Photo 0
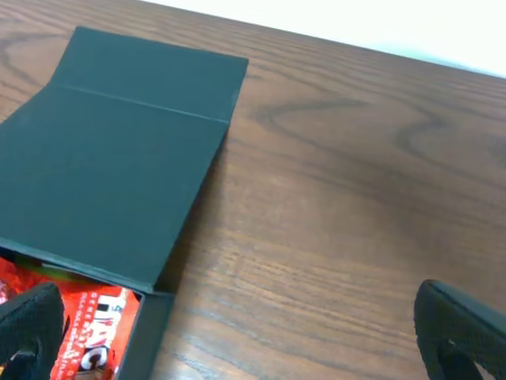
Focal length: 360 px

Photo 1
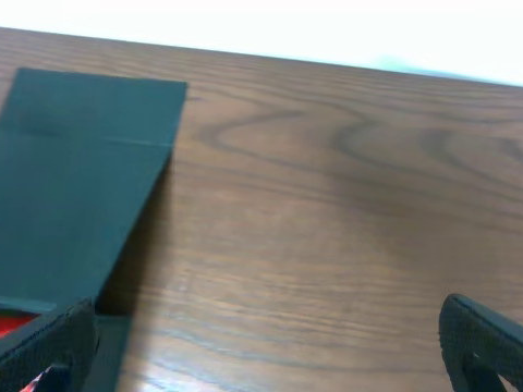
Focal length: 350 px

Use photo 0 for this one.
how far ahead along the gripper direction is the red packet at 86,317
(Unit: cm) about 11.5 centimetres
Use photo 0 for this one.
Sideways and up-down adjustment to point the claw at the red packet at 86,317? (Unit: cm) 10.3 centimetres to the left and 12.2 centimetres down
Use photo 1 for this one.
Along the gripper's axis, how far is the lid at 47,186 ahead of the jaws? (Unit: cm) about 22.3 centimetres
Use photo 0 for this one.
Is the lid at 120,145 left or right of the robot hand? left
